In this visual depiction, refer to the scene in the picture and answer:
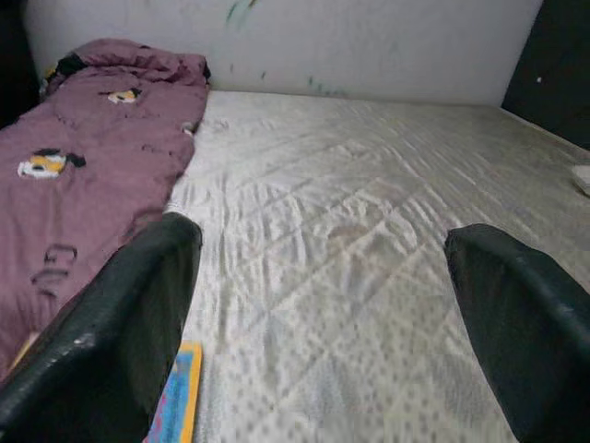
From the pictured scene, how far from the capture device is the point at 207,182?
2.605 ft

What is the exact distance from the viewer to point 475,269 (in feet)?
0.29

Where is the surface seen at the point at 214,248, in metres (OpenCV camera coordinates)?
(-0.132, 0.051, 0.608)

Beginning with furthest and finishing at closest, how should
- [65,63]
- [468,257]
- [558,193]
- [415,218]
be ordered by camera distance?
[65,63] → [558,193] → [415,218] → [468,257]

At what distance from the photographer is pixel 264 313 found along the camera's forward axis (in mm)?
500

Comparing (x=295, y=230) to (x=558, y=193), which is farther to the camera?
(x=558, y=193)

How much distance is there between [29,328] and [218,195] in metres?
0.41

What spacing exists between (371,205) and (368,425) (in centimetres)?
47.0

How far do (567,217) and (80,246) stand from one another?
955 mm

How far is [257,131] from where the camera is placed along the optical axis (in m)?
1.08

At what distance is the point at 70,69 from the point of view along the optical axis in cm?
123.3

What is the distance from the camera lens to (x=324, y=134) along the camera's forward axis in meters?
1.12

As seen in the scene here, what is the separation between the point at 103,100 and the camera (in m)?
1.08

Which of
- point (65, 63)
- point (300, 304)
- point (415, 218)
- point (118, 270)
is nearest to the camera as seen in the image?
point (118, 270)

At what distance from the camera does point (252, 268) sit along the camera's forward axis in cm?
57.6

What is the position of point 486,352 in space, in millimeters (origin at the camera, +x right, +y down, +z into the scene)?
(43, 30, 84)

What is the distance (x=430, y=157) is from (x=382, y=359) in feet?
2.41

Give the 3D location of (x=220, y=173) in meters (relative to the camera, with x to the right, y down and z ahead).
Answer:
(-0.168, -0.099, 0.838)

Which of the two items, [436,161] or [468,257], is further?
[436,161]

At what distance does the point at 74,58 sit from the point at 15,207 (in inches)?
33.32

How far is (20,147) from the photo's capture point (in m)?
0.81

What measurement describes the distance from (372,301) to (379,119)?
0.92 m

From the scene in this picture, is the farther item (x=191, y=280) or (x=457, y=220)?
(x=457, y=220)
